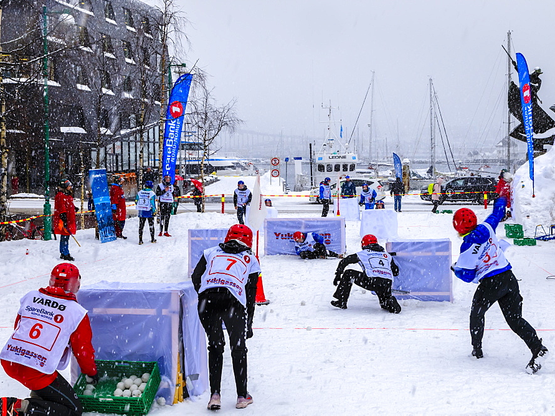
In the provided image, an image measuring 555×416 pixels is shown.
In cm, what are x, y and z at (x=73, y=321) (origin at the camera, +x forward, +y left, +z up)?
(407, 153, -85)

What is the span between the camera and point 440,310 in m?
8.39

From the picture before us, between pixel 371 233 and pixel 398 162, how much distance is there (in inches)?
722

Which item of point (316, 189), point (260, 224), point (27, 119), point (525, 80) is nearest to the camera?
point (260, 224)

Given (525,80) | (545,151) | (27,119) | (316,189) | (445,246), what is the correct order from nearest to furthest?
(445,246) < (525,80) < (545,151) < (27,119) < (316,189)

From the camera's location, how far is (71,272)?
4115mm

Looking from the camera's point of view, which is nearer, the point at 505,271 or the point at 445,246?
the point at 505,271

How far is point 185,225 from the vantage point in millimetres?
20026

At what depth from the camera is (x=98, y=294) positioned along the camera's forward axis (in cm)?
482

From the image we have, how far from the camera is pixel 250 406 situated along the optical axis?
15.8 ft

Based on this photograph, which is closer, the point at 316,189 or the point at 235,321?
the point at 235,321

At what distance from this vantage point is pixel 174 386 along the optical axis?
4781 mm

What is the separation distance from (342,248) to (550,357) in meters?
8.02

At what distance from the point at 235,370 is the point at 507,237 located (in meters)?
13.8

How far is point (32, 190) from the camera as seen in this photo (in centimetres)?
3587

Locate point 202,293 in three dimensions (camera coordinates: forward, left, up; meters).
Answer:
(4.79, 0.67, -0.76)

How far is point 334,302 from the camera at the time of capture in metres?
8.60

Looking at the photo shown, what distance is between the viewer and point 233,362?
4.75 meters

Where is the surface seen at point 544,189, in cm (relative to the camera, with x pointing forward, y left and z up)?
(1680, -841, 58)

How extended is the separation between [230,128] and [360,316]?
1201 inches

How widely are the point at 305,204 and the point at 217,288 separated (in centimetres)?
2738

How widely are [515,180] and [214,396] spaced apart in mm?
16870

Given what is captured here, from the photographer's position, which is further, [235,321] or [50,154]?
[50,154]
